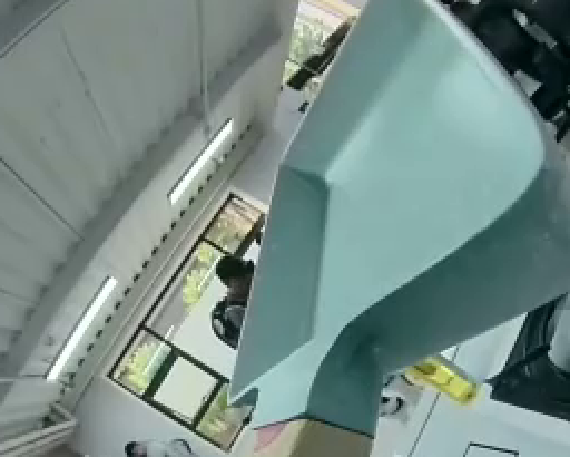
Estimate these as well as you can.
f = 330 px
Now find how far pixel x=136, y=344 is from pixel x=150, y=105. (in meters)
=> 2.98
For pixel x=134, y=16 and pixel x=310, y=324, which is farther from the camera?
=> pixel x=134, y=16
I'm trying to tell which is farther from the camera, pixel x=295, y=453 or pixel x=132, y=290.
=> pixel x=132, y=290
Which is nearest the camera out of pixel x=12, y=277 and pixel x=150, y=105?
=> pixel x=12, y=277
How far does the camera sit from pixel x=136, y=344, in meters?
=> 4.07
Find the distance between pixel x=310, y=324 and pixel x=12, y=277. (in meters)
=> 2.88
How far is pixel x=295, y=453 located from pixel x=132, y=290, in meters?
=> 4.71
